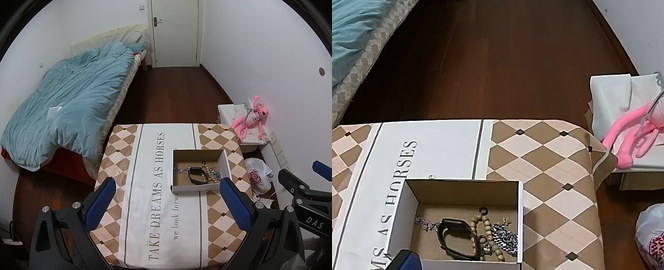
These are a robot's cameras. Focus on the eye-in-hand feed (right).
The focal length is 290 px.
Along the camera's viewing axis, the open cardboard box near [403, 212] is 401 mm out.
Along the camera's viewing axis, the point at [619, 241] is 806 mm out.
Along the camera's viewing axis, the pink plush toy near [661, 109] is 821 mm out.
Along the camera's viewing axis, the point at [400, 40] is 1803 mm out.
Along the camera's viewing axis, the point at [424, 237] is 422 mm out.
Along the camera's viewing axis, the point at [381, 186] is 494 mm out.
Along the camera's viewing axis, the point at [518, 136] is 549 mm out.
